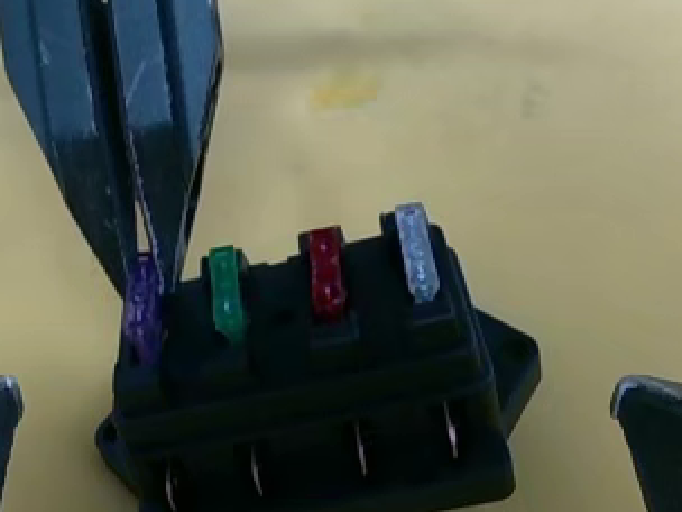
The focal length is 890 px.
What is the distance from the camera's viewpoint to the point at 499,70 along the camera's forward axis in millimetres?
235

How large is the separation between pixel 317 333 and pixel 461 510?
4.2 cm

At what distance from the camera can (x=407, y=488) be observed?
5.72 inches

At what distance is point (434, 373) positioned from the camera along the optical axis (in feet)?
0.46

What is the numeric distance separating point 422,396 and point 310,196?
79 mm

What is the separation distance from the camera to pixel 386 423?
0.14 m

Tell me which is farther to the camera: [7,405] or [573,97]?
[573,97]

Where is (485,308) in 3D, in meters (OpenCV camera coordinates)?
(0.029, 0.011, 0.183)

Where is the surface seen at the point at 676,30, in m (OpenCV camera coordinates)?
(0.084, -0.057, 0.241)

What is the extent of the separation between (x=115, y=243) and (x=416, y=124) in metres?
0.10

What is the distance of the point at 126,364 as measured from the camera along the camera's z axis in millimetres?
140

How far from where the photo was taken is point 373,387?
0.14m

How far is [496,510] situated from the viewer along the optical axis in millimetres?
152

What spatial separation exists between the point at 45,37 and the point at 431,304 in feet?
0.25

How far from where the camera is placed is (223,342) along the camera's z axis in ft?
0.47

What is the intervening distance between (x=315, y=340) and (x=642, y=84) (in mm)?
127

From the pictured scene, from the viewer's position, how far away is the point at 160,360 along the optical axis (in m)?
0.14

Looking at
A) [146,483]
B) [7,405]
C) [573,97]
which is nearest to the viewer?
[7,405]

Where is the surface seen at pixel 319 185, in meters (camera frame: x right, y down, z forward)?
(-0.005, -0.016, 0.210)

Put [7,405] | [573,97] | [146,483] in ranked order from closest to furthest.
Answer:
[7,405]
[146,483]
[573,97]
